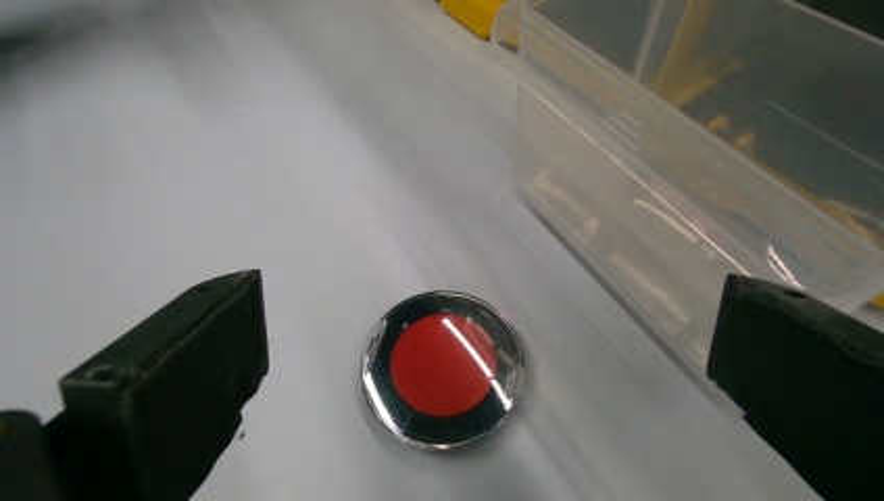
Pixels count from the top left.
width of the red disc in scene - 1.6 in
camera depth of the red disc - 6.8 in
